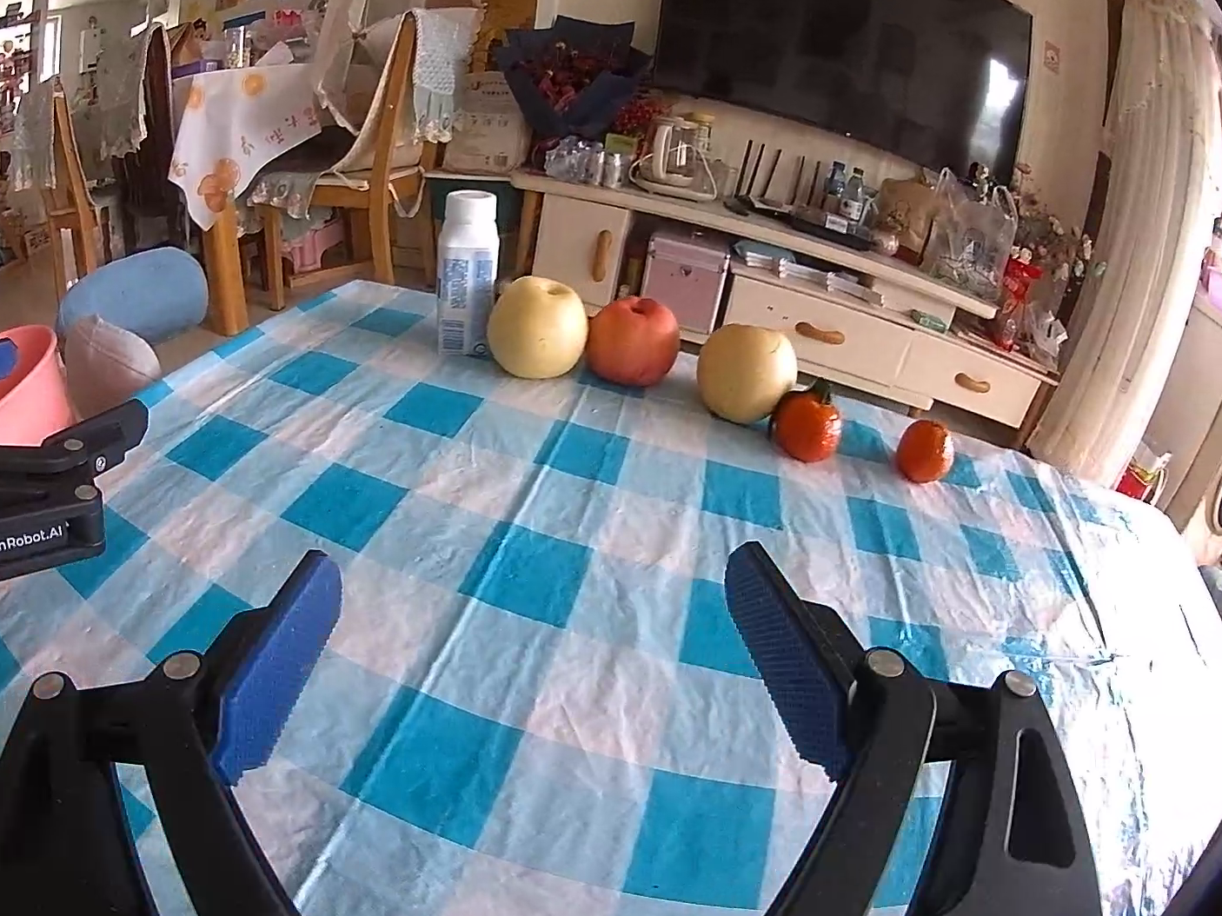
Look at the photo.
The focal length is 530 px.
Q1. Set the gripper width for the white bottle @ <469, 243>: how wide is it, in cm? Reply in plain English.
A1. Edge to edge, the white bottle @ <469, 243> spans 4.7 centimetres.

